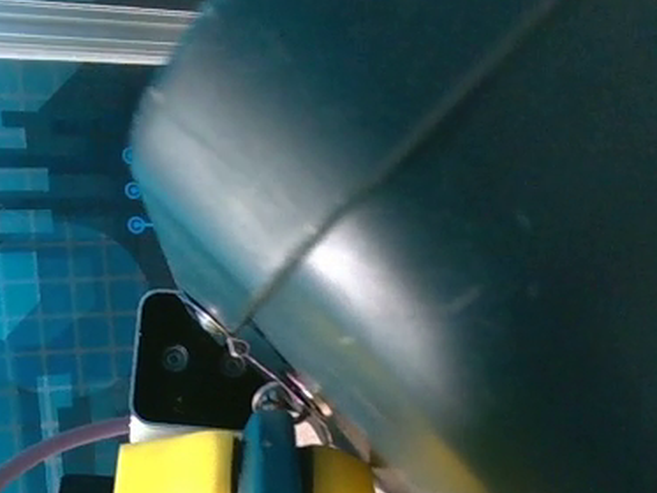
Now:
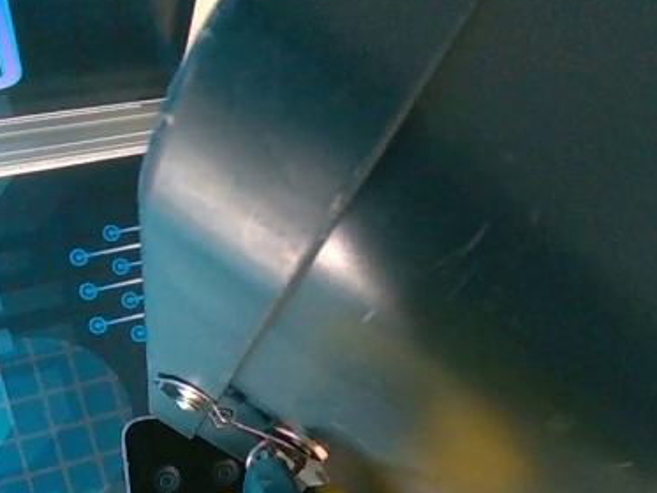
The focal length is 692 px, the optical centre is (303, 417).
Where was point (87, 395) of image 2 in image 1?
[113, 289]
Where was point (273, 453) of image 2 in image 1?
moved
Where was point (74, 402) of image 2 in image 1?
[100, 293]
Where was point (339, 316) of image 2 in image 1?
moved
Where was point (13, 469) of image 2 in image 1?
[30, 344]
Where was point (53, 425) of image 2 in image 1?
[76, 311]
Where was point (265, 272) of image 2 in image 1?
moved
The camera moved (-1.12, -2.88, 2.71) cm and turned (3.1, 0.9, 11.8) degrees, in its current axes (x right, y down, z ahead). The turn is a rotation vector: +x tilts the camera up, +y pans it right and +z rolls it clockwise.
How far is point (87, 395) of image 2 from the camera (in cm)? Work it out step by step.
Match in image 1: (113, 289)
Lens distortion: small
Corrected for the turn = (113, 289) rotated by (-3.1, -0.9, -11.8) degrees = (84, 369)
Parallax in y = 369 - 395 = -26 px
Pixels from centre = 369 - 417 = -48 px
Depth = (focal length * move down - pixels from centre * move ahead) / parallax = (692 * (-2.88) - (-48) * 2.71) / (-26) = (-1992.96 - (-130.08)) / (-26) = -1862.88 / (-26) = 71.6 cm
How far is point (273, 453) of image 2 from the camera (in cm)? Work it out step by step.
Match in image 1: it moved, so can't triangulate
Depth ~ 13.0 cm
